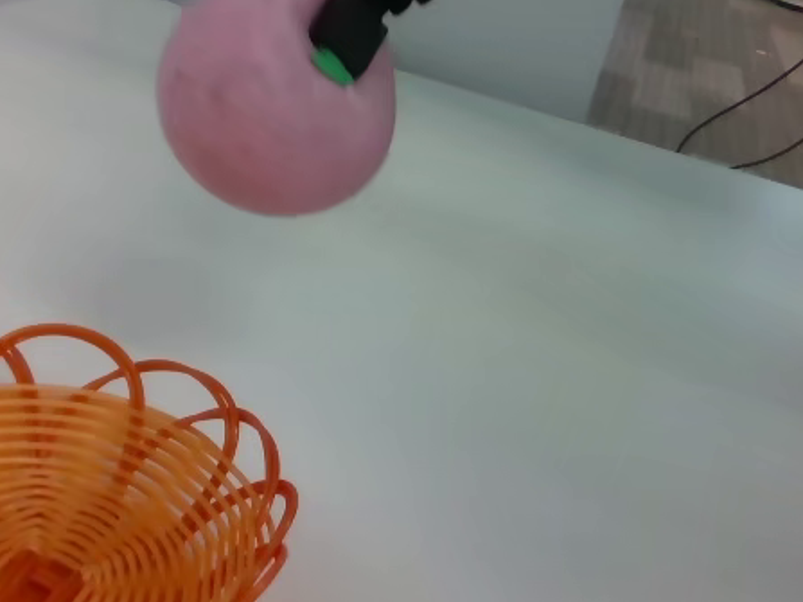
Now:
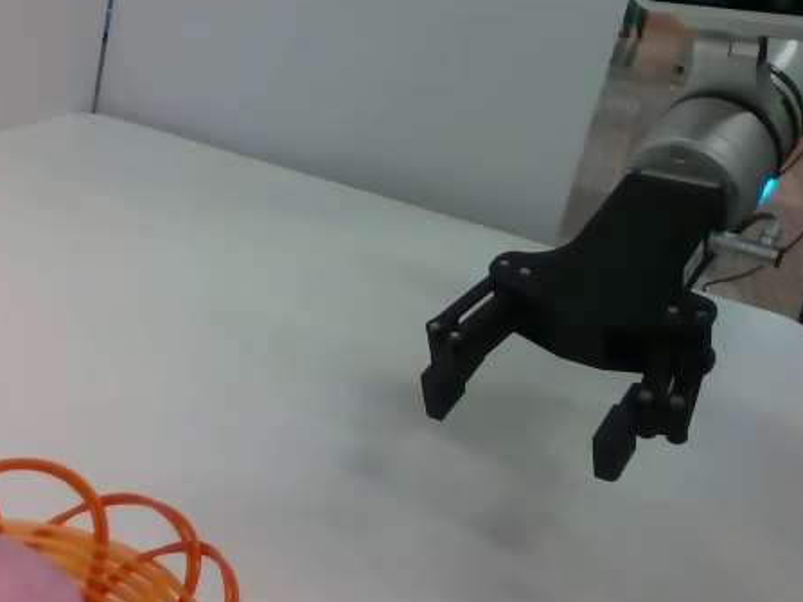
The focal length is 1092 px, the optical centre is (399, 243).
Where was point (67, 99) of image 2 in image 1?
out of view
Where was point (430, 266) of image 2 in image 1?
[458, 143]
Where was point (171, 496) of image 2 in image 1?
[207, 367]
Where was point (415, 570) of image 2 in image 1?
[453, 440]
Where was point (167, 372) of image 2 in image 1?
[195, 245]
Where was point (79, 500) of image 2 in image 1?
[114, 366]
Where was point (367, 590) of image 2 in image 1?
[405, 458]
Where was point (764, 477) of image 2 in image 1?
[802, 352]
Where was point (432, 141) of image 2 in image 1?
[459, 13]
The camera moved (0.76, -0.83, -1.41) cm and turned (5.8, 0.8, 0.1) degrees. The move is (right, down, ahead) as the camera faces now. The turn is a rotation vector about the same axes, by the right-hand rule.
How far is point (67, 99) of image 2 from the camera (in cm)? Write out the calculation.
Same point in image 1: out of view, so can't triangulate
Depth ≈ 78.7 cm
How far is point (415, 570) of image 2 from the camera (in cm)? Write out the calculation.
Same point in image 1: (453, 440)
Lens distortion: small
With the camera's turn undone = (453, 440) rotated by (-5.8, -0.8, -0.1) degrees = (439, 556)
Shift in x = 439 − 415 = 24 px
Pixels from centre = 439 − 399 = 40 px
Depth = (focal length × move right − pixels from centre × move ahead) ÷ shift = (1092 × 0.76 − 40 × (-1.41)) ÷ 24 = (829.92 − (-56.4)) ÷ 24 = 886.32 ÷ 24 = 36.9 cm
